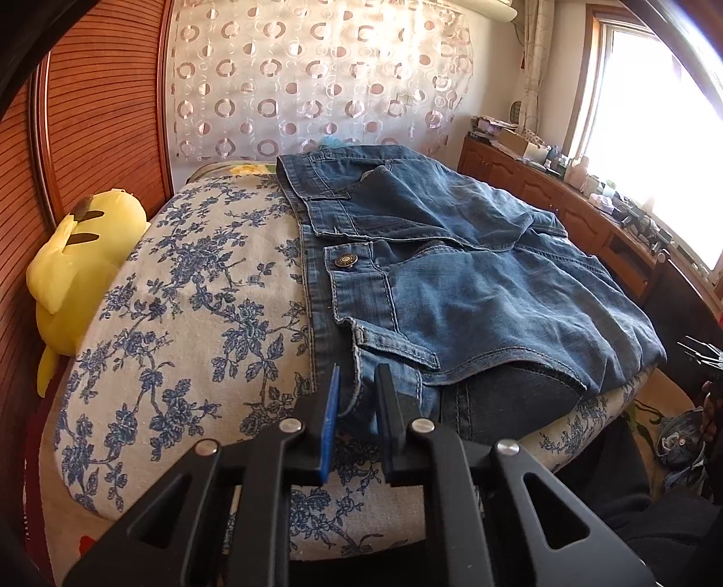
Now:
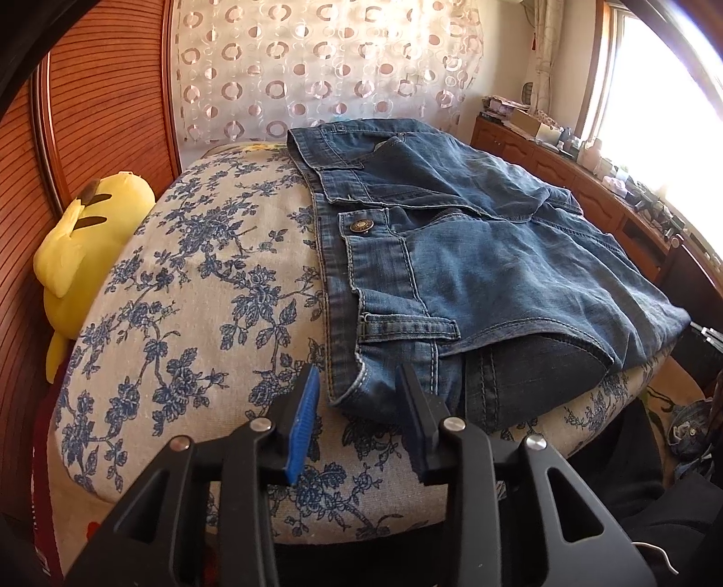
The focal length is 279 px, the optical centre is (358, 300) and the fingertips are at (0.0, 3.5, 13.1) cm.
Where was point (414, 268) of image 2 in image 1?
[395, 303]
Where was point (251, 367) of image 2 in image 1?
[242, 399]
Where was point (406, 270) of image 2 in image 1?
[388, 305]
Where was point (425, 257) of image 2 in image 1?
[406, 291]
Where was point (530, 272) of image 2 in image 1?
[508, 304]
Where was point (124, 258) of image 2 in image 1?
[117, 284]
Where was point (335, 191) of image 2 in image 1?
[322, 223]
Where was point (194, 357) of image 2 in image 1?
[188, 388]
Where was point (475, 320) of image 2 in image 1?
[454, 353]
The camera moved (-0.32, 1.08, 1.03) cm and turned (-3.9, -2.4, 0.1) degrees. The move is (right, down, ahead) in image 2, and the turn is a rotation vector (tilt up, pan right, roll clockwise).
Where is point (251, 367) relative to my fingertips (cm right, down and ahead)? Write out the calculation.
In image 1: (242, 399)
Lens distortion: too large to triangulate
Depth ≈ 13.9 cm
Right of the camera ≈ -5.7 cm
Down from the camera ≈ 3.6 cm
Offset = (right, down, depth) - fingertips = (-5.7, 3.6, 13.9) - (0.0, 3.5, 13.1) = (-5.7, 0.1, 0.8) cm
Is that point where the fingertips would close? no
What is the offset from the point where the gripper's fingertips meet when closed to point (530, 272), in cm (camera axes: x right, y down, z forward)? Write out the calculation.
In image 1: (508, 304)
Lens distortion: too large to triangulate
Depth ≈ 18.0 cm
Right of the camera ≈ 12.9 cm
Down from the camera ≈ -2.1 cm
Offset = (right, down, depth) - fingertips = (12.9, -2.1, 18.0) - (0.0, 3.5, 13.1) = (12.9, -5.6, 4.9) cm
Is that point where the fingertips would close? no
